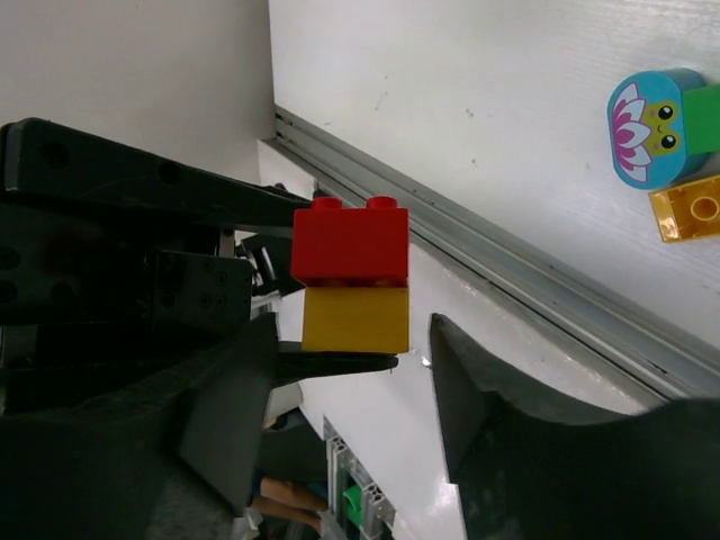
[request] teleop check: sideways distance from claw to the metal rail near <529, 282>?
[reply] right: 14.4 cm
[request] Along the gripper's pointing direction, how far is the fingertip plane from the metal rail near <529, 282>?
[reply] approx. 15.6 cm
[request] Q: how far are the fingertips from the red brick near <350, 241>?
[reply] approx. 3.8 cm
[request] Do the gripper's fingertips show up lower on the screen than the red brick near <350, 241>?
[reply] yes
